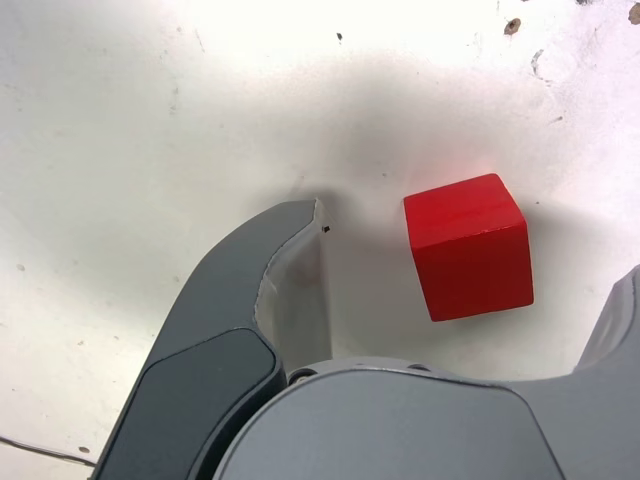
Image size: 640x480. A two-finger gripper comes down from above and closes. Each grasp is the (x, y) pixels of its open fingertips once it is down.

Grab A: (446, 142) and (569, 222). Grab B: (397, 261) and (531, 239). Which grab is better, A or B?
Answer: B

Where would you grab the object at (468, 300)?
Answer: [[388, 249], [536, 216]]

